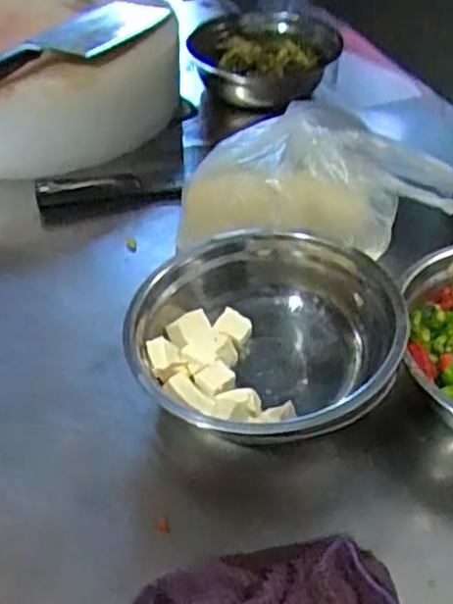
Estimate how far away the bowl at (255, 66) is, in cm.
90.7
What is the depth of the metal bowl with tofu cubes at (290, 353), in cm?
53.1
